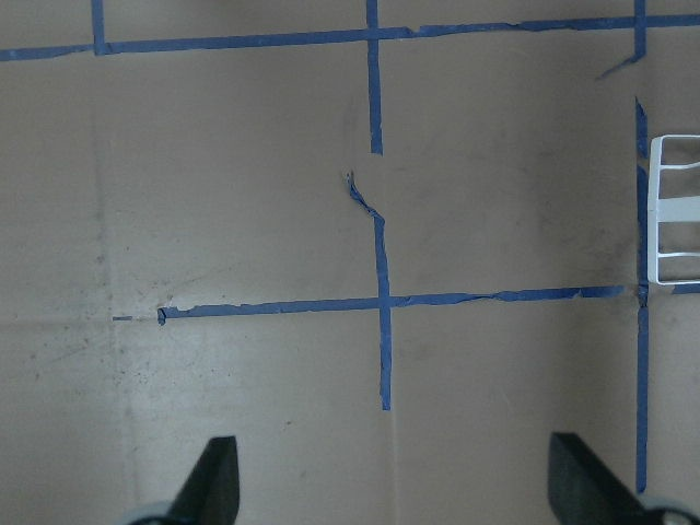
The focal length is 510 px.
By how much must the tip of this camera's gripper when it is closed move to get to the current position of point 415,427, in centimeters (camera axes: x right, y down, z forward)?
(4.4, 9.6, 31.2)

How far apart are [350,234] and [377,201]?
0.038 m

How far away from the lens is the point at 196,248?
0.458 m

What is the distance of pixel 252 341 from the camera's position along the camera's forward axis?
0.464 meters

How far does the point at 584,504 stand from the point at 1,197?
514 millimetres

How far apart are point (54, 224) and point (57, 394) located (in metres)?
0.157

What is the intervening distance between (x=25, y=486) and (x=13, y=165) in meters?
0.300

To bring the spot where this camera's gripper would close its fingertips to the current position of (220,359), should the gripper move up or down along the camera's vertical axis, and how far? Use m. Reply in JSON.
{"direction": "down", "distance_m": 0.032}

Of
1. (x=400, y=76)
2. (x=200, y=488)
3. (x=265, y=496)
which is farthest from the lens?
(x=265, y=496)

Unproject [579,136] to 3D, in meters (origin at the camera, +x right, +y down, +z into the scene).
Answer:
(0.199, -0.110, 0.451)

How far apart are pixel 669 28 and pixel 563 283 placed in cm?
24.3

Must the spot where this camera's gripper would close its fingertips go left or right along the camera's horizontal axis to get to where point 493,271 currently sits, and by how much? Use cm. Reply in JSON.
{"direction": "right", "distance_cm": 11.4}

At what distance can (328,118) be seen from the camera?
44.9 centimetres

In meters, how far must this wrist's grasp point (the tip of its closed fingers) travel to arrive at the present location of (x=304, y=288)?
0.309

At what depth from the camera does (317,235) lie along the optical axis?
0.457m

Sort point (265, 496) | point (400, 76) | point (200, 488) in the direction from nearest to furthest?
1. point (200, 488)
2. point (400, 76)
3. point (265, 496)

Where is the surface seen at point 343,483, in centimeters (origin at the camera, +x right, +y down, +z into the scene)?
(-1.2, 21.1, 47.5)

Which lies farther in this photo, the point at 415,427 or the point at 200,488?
the point at 415,427

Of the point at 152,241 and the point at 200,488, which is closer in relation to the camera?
the point at 200,488

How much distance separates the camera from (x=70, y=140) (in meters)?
0.450

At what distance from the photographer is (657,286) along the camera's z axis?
0.461 metres

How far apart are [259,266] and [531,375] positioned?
269mm

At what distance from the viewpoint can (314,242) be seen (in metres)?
0.458

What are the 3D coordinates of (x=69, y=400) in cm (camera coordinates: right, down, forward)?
(-26.7, 13.2, 46.8)

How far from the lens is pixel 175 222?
0.456 meters

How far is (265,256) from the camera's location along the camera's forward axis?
459 mm
